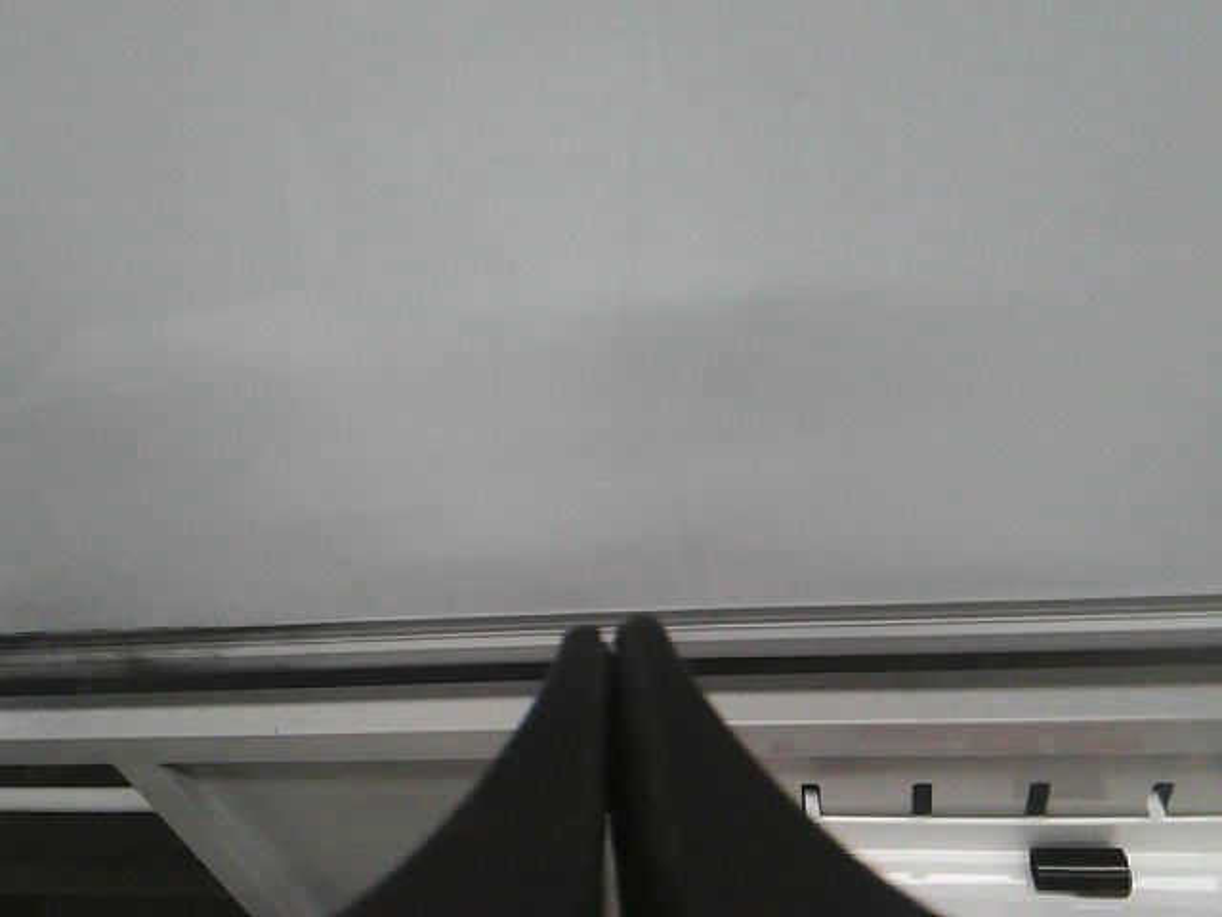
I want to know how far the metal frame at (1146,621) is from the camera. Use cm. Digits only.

26.4

